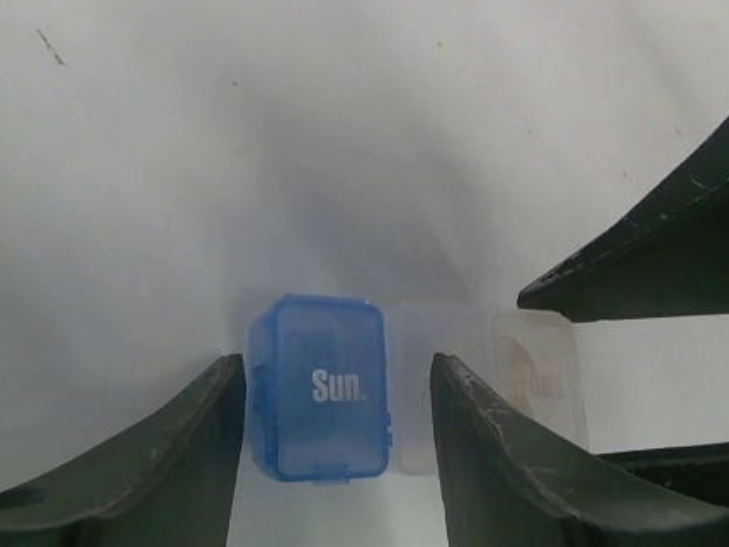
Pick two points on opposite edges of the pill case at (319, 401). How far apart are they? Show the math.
True size: about 4.1 cm
Edge pixels: (319, 296), (319, 481)
Size in pixels = 481 - 296 = 185 px
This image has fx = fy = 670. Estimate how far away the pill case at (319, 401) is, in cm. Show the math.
Distance from the camera = focal length * true size / size in pixels = 670 * 4.1 / 185 = 14.8 cm
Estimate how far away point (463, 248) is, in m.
0.197
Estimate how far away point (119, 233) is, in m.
0.156
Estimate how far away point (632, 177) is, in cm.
23.8
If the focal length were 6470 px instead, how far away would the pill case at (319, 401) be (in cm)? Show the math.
Distance from the camera = focal length * true size / size in pixels = 6470 * 4.1 / 185 = 143.4 cm
